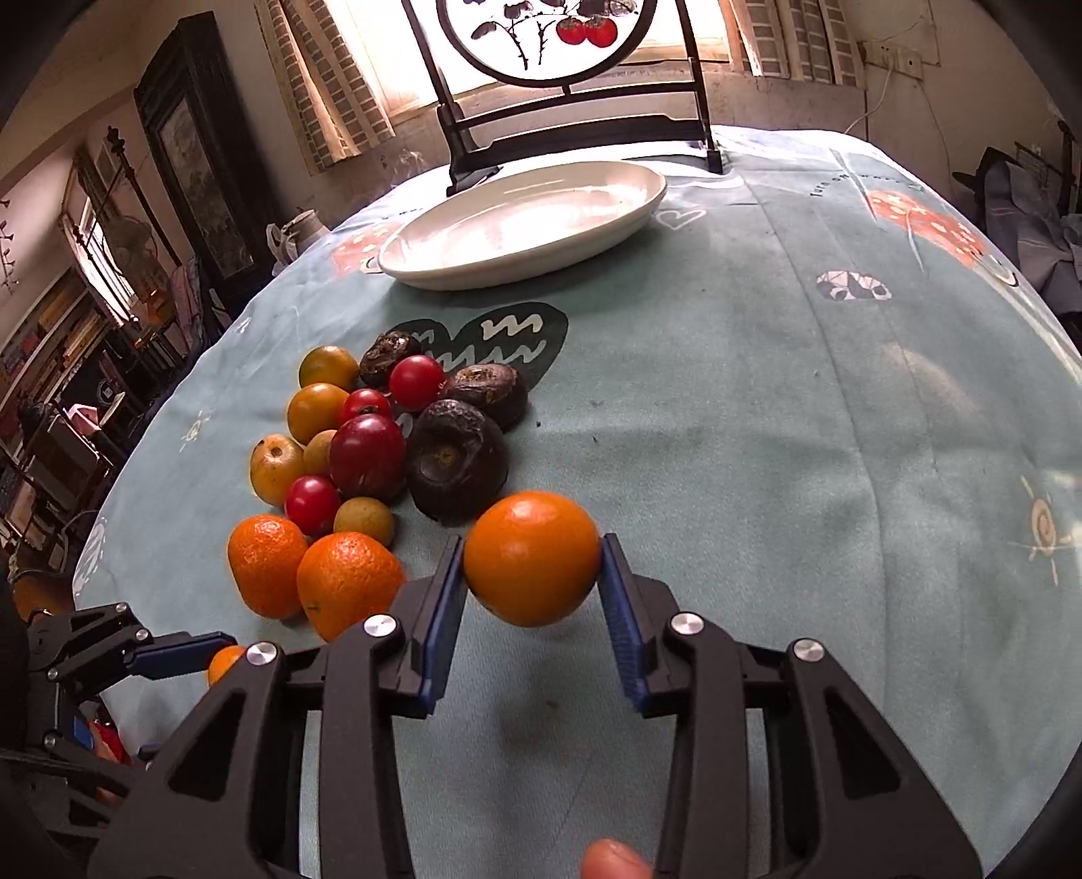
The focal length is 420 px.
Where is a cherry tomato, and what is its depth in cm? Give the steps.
Pixel: (418, 379)
Edge pixels: (393, 397), (440, 365)
Span in pixels = sqrt((440 - 393)^2 + (397 - 365)^2) = 57 px
Actual span: about 2.9 cm
Depth = focal length * actual span / span in pixels = 420 * 2.9 / 57 = 21.4 cm
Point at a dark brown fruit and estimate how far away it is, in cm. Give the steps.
Pixel: (456, 453)
Edge pixels: (457, 400), (457, 523)
Span in pixels = 523 - 400 = 123 px
Actual span: about 4.9 cm
Depth = focal length * actual span / span in pixels = 420 * 4.9 / 123 = 16.7 cm
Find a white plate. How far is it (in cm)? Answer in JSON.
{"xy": [539, 221], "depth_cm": 34.0}
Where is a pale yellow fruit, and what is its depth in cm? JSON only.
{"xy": [362, 514], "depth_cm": 15.4}
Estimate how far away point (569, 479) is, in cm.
16.5
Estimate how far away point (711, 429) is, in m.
0.16
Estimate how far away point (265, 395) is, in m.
0.29
